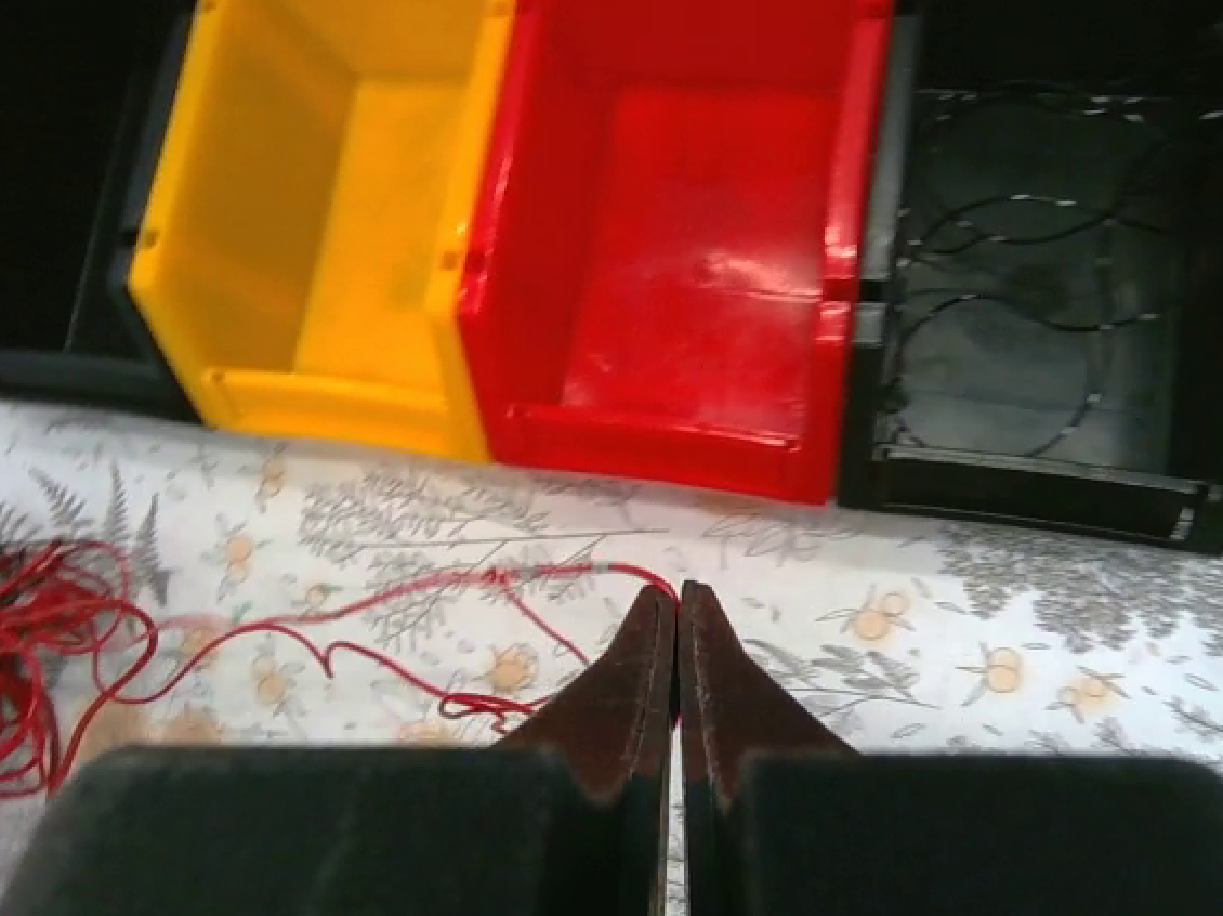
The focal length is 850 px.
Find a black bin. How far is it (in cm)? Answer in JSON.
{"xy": [1092, 312], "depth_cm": 30.1}
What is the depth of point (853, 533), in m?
0.308
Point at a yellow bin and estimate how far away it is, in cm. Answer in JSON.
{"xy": [293, 280], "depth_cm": 34.8}
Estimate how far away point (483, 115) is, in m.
0.273
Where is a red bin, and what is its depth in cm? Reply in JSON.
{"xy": [659, 291], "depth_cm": 33.2}
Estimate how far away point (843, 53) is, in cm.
30.4
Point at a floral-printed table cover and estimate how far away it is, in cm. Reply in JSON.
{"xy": [925, 633], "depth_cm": 29.9}
